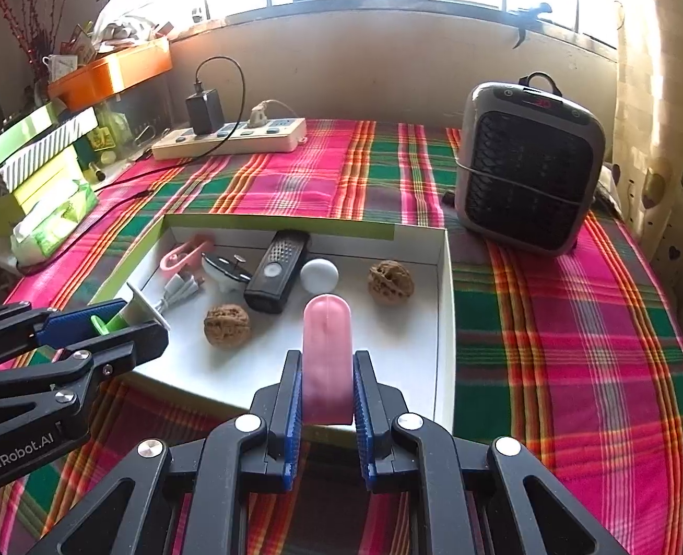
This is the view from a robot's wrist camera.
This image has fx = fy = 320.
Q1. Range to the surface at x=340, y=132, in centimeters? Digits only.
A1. 44.5

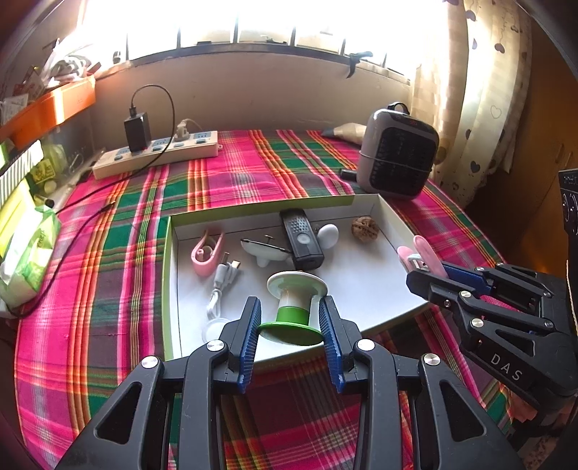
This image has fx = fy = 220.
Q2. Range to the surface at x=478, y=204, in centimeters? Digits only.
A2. 71.4

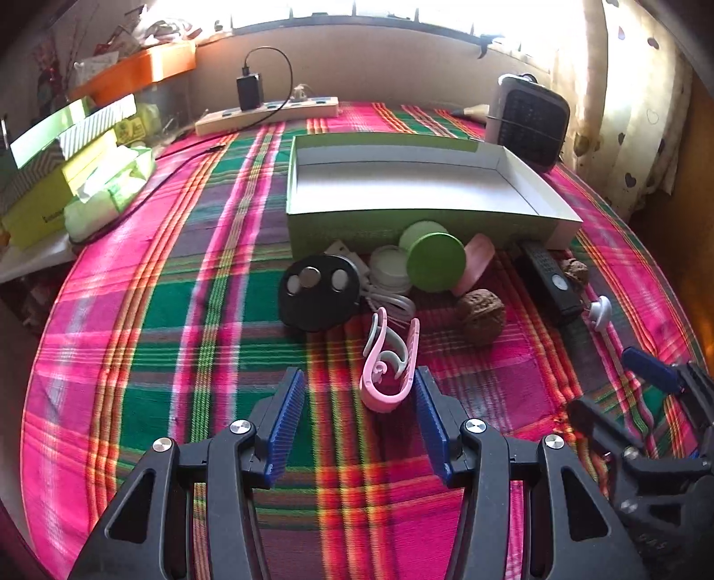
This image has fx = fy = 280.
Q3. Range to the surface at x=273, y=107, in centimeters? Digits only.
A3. 35.4

